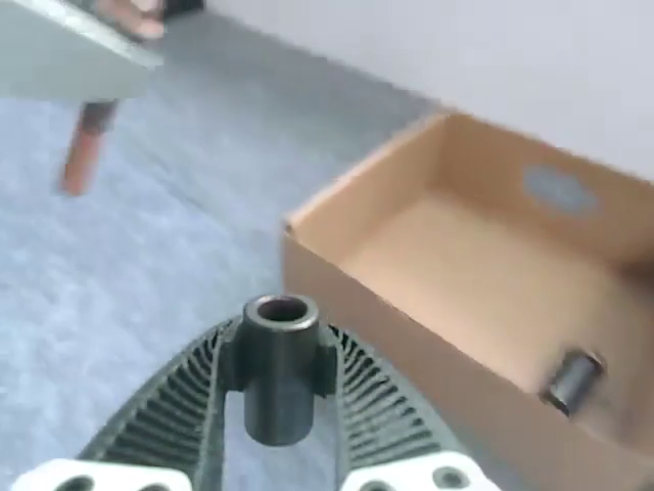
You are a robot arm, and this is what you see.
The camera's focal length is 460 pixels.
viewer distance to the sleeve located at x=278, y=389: 10.7 cm.
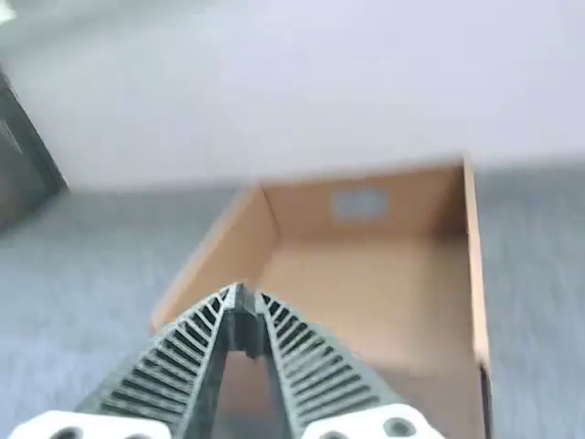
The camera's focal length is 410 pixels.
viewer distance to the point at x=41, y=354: 39.2 cm.
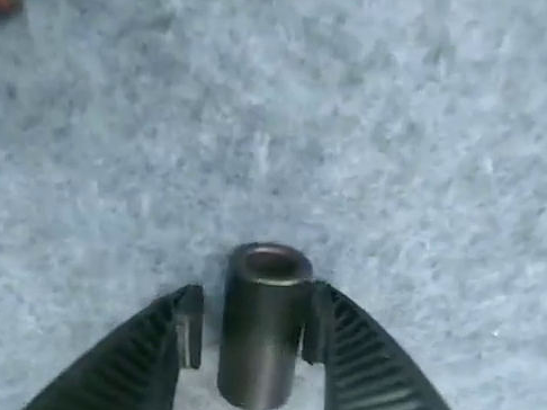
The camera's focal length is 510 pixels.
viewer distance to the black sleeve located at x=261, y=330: 10.5 cm.
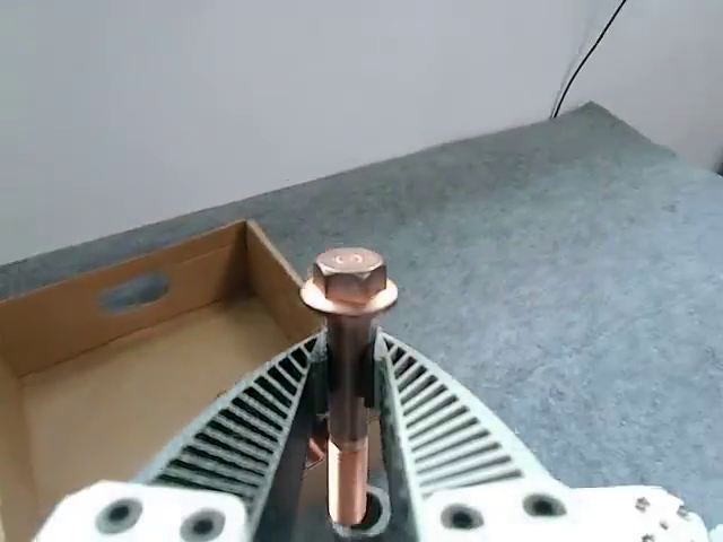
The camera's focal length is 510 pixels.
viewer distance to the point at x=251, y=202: 48.3 cm.
